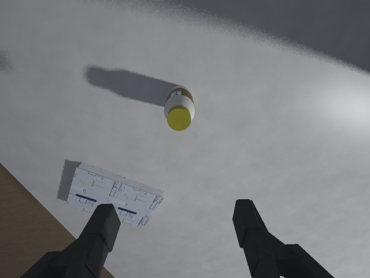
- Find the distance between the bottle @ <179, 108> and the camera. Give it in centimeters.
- approx. 20 centimeters
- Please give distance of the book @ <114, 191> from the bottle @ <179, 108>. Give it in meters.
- approx. 0.27 meters
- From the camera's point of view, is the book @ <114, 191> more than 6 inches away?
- yes
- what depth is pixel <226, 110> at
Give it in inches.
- approx. 12 inches
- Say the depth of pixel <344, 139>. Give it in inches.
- approx. 13 inches
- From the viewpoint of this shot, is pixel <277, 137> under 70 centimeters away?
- yes
